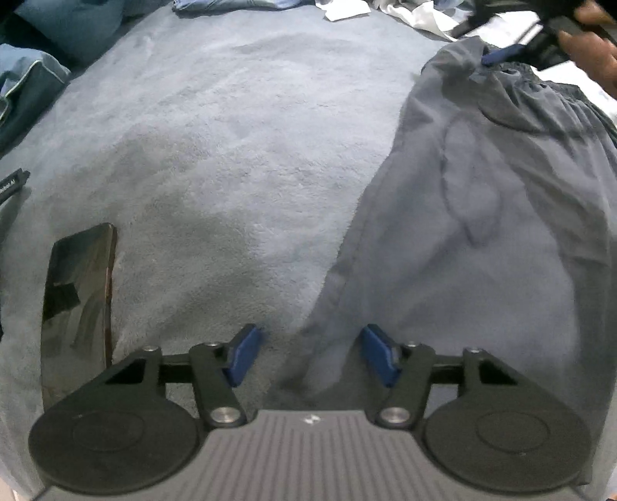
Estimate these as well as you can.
What depth does the camera see the glossy black slab-shaped phone at column 79, row 308 at?
Answer: 6.5 in.
How far does pixel column 217, row 288 lie from the point of view of this shot?
Answer: 6.8 in.
Depth reading at pixel column 361, row 201?
Answer: 7.6 in.
Find the distance between pixel column 177, row 226 and pixel column 490, row 451.
Answer: 8.3 in.
Compute the depth of pixel column 177, row 226 in camera coordinates.
Answer: 7.5 in.
Order pixel column 477, row 403 and pixel column 86, row 250 by distance to the camera: which is closest?
Answer: Pixel column 477, row 403.
How much is the distance from pixel column 217, row 288 to the glossy black slab-shaped phone at column 79, row 308?
Answer: 4.6 in.
Based on this photo, what's the distance between pixel column 391, row 445 and pixel column 477, row 403?
Answer: 1.1 in.
